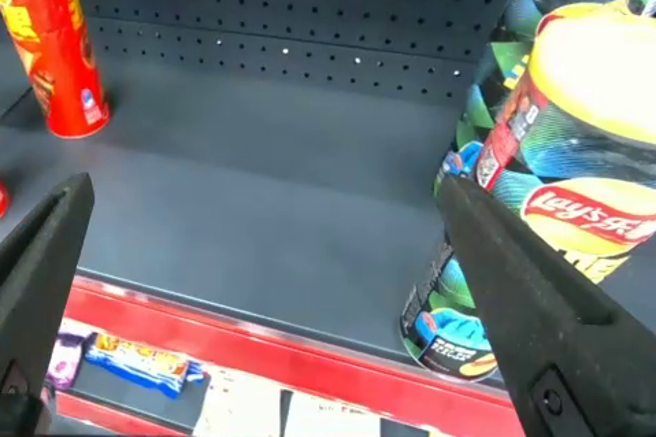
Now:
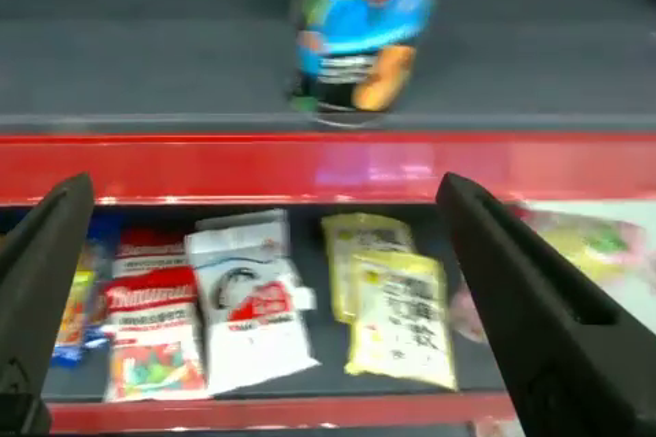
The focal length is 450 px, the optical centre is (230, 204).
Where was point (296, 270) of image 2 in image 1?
hidden
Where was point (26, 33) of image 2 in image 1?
[195, 182]
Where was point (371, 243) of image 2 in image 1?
hidden
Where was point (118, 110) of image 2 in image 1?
[258, 308]
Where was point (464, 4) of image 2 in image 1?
hidden
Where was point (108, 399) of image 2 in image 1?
[197, 433]
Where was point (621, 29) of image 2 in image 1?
out of view
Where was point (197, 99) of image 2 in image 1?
[324, 309]
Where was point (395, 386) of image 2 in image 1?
out of view
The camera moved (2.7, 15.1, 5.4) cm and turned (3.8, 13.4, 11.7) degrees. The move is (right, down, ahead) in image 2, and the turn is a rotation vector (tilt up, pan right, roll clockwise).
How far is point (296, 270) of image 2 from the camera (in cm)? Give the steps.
Same point in image 1: hidden, so can't triangulate
Depth by eye ~ 68.4 cm
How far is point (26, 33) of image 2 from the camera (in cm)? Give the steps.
Same point in image 1: (195, 182)
Lens distortion: small
Corrected for the turn = (195, 182) rotated by (-3.8, -13.4, -11.7) degrees = (85, 230)
Disparity in y = 230 - 33 = 197 px
Pixels from centre = 230 - 204 = 26 px
Depth = (focal length * move down - pixels from centre * move ahead) / disparity = (450 * 15.1 - 26 * 5.4) / 197 = (6795 - 140.4) / 197 = 6654.6 / 197 = 33.8 cm
